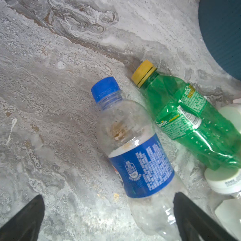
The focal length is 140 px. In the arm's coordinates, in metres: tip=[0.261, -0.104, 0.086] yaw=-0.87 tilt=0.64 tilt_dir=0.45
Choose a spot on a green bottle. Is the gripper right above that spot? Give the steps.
Green bottle: pixel (191, 125)
Where the gripper would land: (96, 178)
Error right in the picture ~ 0.100 m
Error up in the picture ~ 0.057 m
Picture right, in the arm's axes = (cos(yaw), sin(yaw)) = (cos(-0.87), sin(-0.87)) = (0.645, -0.764)
Picture up, in the arm's axes = (-sin(yaw), cos(yaw)) = (0.764, 0.645)
Move = error right * picture right + error up * picture up = 0.100 * (0.645, -0.764) + 0.057 * (0.764, 0.645) = (0.108, -0.040) m
New position = tip + move = (0.261, -0.104) + (0.108, -0.040) = (0.369, -0.144) m
Length of the move = sqrt(0.108**2 + (-0.040)**2) = 0.115 m
Lined up (within 0.02 m)? 0.115 >= 0.02, so no
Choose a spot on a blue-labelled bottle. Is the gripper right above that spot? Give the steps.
Blue-labelled bottle: pixel (141, 166)
Where the gripper would land: (96, 178)
Error right in the picture ~ 0.036 m
Error up in the picture ~ 0.018 m
Picture right, in the arm's axes = (cos(yaw), sin(yaw)) = (cos(-0.87), sin(-0.87)) = (0.645, -0.764)
Picture up, in the arm's axes = (-sin(yaw), cos(yaw)) = (0.764, 0.645)
Move = error right * picture right + error up * picture up = 0.036 * (0.645, -0.764) + 0.018 * (0.764, 0.645) = (0.037, -0.016) m
New position = tip + move = (0.261, -0.104) + (0.037, -0.016) = (0.298, -0.120) m
Length of the move = sqrt(0.037**2 + (-0.016)**2) = 0.040 m
Lined up (within 0.02 m)? 0.040 >= 0.02, so no
